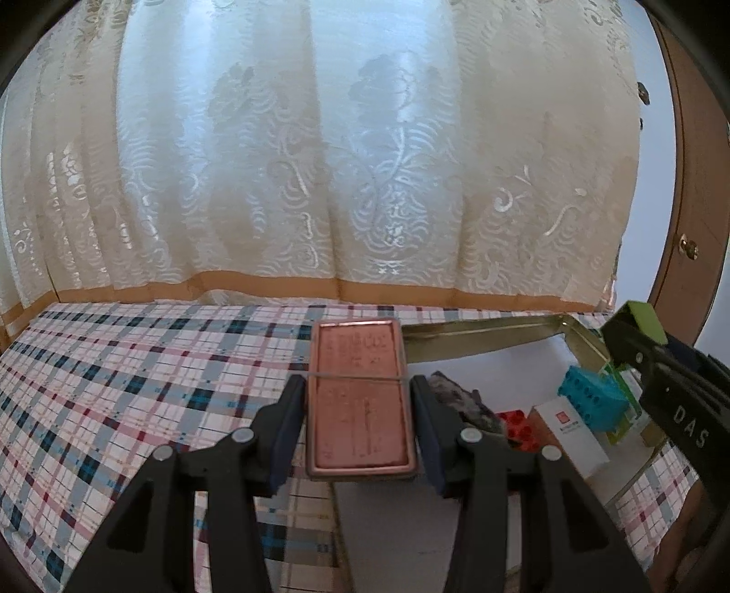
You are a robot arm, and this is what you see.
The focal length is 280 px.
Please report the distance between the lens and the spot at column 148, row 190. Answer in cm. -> 24.3 cm or so.
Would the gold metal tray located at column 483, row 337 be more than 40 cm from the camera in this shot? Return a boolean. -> false
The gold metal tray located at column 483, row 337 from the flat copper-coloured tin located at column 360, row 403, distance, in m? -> It's about 0.195 m.
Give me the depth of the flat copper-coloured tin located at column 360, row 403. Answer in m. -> Approximately 0.105 m.
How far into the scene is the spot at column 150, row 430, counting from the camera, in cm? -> It's 16.8 cm away.
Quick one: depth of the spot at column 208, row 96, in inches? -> Roughly 8.8 in.
